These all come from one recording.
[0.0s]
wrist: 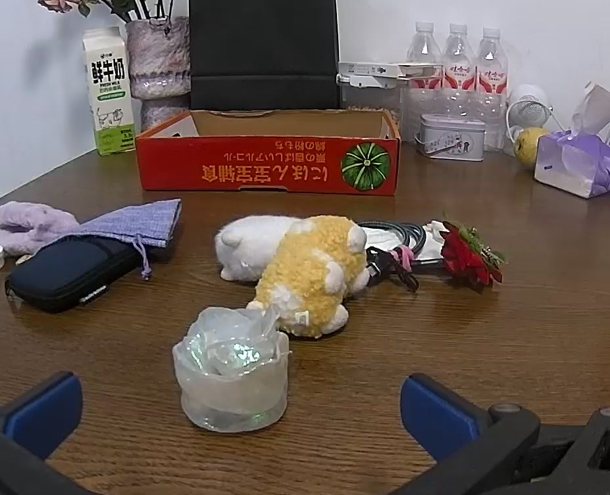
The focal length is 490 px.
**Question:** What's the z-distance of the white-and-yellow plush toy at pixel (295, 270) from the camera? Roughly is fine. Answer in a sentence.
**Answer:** As far as I can tell, the white-and-yellow plush toy at pixel (295, 270) is 304mm from the camera.

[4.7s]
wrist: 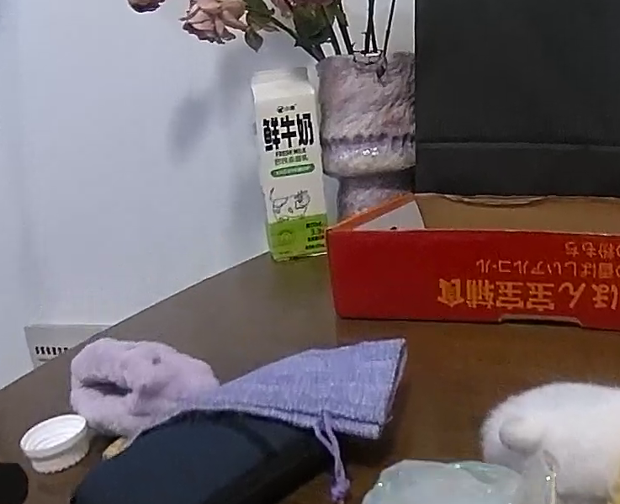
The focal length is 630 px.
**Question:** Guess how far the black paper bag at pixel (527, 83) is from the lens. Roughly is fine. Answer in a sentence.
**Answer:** In camera coordinates, the black paper bag at pixel (527, 83) has a depth of 633mm.

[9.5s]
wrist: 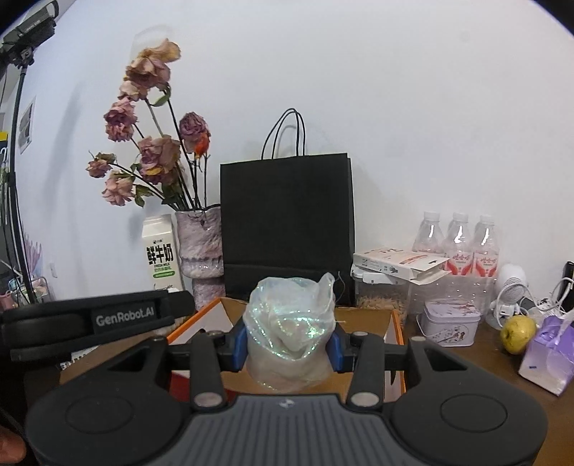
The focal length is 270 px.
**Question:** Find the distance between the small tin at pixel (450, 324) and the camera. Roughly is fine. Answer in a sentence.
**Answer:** The small tin at pixel (450, 324) appears at a camera distance of 387mm.

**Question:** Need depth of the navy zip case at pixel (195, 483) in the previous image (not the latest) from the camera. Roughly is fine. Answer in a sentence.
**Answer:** The navy zip case at pixel (195, 483) in the previous image (not the latest) is at a depth of 234mm.

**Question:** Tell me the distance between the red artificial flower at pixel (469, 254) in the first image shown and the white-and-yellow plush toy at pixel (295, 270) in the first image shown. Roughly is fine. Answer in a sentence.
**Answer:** Measured in 3D, the distance from the red artificial flower at pixel (469, 254) in the first image shown to the white-and-yellow plush toy at pixel (295, 270) in the first image shown is 144mm.

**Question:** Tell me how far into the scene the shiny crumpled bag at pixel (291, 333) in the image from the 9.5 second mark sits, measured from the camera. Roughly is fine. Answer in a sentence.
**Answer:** From where the picture was taken, the shiny crumpled bag at pixel (291, 333) in the image from the 9.5 second mark is about 108mm away.

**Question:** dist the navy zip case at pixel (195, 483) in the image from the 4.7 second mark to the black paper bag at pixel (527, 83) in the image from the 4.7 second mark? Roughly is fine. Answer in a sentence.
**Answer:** Between the navy zip case at pixel (195, 483) in the image from the 4.7 second mark and the black paper bag at pixel (527, 83) in the image from the 4.7 second mark, the distance is 556mm.

